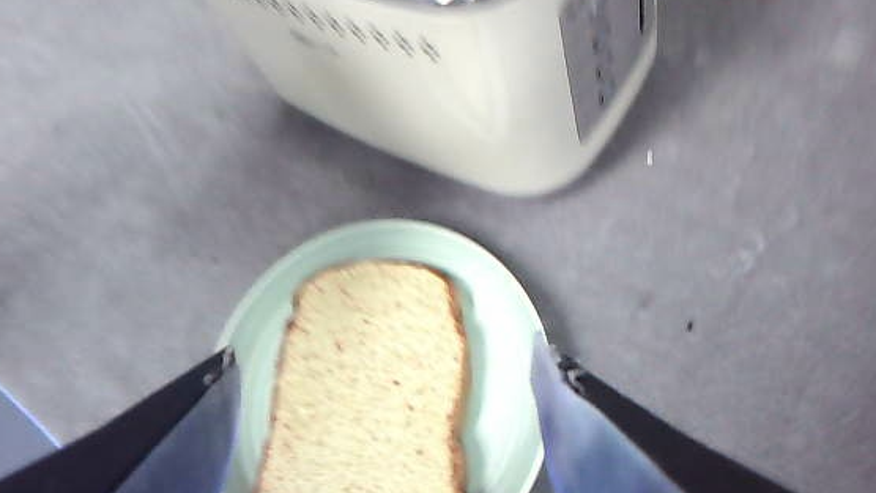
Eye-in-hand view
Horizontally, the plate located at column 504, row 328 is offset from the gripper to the right.
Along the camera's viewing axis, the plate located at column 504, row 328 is 38.8 centimetres out.
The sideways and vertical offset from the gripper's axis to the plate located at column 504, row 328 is 6.3 centimetres right and 11.9 centimetres down.
